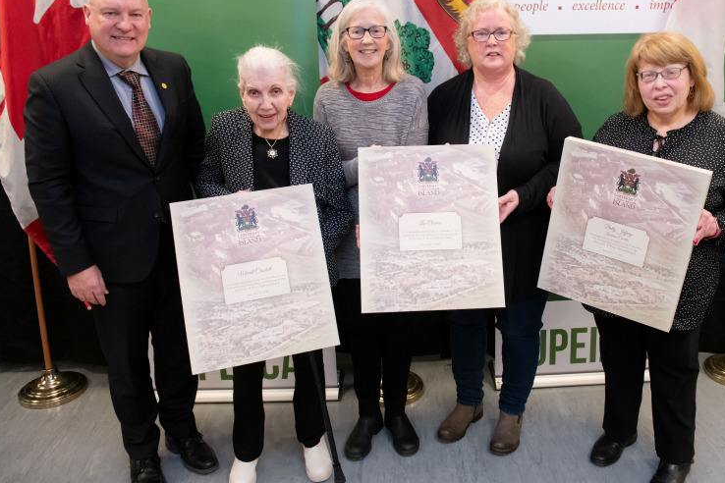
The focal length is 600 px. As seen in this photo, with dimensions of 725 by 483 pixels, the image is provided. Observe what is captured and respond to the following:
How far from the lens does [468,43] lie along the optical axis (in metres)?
2.26

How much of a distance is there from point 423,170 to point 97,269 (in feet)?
3.88

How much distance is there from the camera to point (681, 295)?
6.53 ft

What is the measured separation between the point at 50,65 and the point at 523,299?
1892 millimetres

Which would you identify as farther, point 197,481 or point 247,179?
point 197,481

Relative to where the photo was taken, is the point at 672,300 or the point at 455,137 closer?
the point at 672,300

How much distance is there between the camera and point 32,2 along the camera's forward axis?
8.60 ft

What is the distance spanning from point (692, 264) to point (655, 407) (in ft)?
1.94

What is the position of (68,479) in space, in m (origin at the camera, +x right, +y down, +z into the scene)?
(-1.20, 0.97, 2.53)

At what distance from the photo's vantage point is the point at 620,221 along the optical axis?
1.92 meters

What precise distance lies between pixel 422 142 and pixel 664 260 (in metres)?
0.92

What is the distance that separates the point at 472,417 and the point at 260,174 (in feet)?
4.77

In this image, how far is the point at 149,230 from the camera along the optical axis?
2.14 metres

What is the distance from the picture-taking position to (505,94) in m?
2.23

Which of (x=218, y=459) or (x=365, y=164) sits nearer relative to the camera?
(x=365, y=164)

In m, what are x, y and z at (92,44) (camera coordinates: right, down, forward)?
(-0.92, -0.68, 2.08)

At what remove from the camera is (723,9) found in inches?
103

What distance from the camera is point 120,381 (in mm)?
2298

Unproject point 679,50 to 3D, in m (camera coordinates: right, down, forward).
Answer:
(1.00, -0.60, 1.84)

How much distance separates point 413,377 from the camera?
124 inches

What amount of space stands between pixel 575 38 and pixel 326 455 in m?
2.14

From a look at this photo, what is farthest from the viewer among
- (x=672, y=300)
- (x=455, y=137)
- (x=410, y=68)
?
(x=410, y=68)

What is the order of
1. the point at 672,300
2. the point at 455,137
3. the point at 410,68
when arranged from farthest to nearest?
the point at 410,68, the point at 455,137, the point at 672,300
